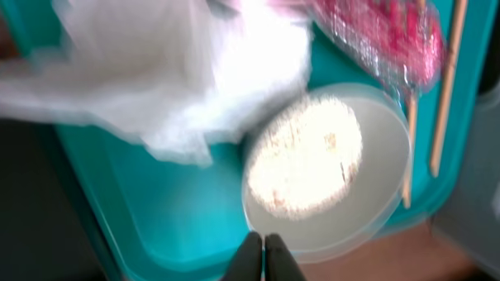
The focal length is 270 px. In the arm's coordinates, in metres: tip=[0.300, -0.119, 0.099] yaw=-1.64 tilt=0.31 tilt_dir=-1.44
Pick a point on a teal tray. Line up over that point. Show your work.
Teal tray: at (167, 205)
Spot straight below the gripper: (219, 144)
Offset right in the image ≈ -0.039 m
Offset up in the image ≈ -0.046 m
Image right, in the arm's axes = (cos(yaw), sin(yaw)) = (cos(-1.64), sin(-1.64)) = (-0.069, -0.998)
Image up, in the arm's axes = (-sin(yaw), cos(yaw)) = (0.998, -0.069)
Move = offset right × image right + offset up × image up = -0.039 × (-0.069, -0.998) + (-0.046) × (0.998, -0.069) = (-0.043, 0.042) m
Goal = tip + move = (0.300, -0.119) + (-0.043, 0.042) = (0.257, -0.077) m
Distance to move = √((-0.043)² + 0.042²) = 0.060 m
Already lined up (within 0.02 m)? 0.060 ≥ 0.02, so no
